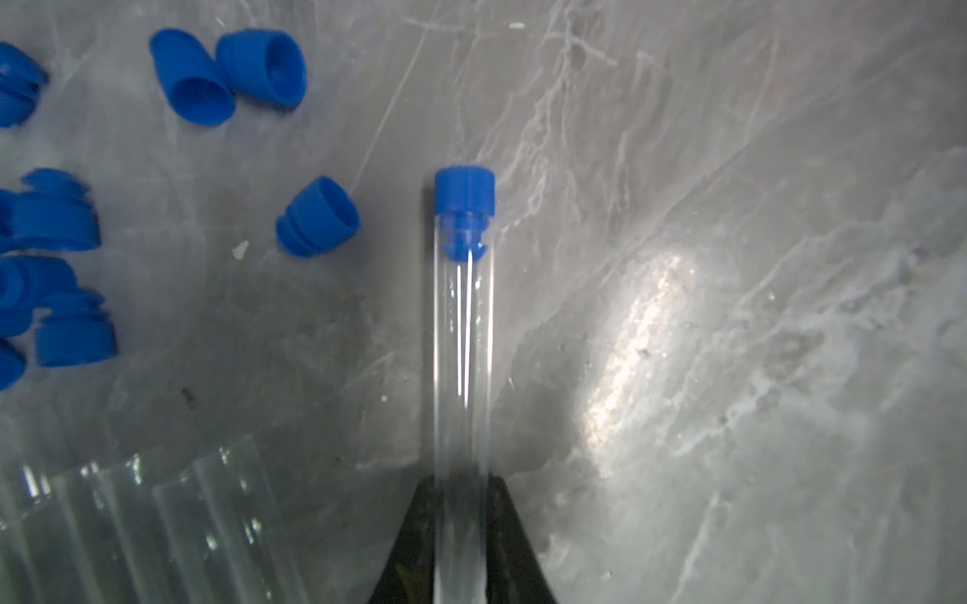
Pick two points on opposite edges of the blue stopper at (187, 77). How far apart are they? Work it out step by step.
Real span ≈ 1.5 cm
Edge pixels: (163, 89), (216, 65)
Apparent span = sqrt((216 - 163)^2 + (89 - 65)^2) = 58 px
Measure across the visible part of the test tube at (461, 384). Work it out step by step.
Real span ≈ 1.6 cm
Edge pixels: (433, 384), (490, 385)
Apparent span = sqrt((490 - 433)^2 + (385 - 384)^2) = 57 px
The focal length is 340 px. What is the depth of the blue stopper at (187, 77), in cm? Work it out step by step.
Distance = focal length * real span / apparent span = 340 * 1.5 / 58 = 8.8 cm
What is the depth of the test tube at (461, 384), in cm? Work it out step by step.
Distance = focal length * real span / apparent span = 340 * 1.6 / 57 = 9.5 cm
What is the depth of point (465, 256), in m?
0.10
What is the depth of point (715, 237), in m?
0.09
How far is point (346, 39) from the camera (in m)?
0.10
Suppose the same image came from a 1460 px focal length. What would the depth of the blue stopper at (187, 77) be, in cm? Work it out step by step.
Distance = focal length * real span / apparent span = 1460 * 1.5 / 58 = 37.8 cm
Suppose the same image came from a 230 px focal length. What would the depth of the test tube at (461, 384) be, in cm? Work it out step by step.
Distance = focal length * real span / apparent span = 230 * 1.6 / 57 = 6.5 cm
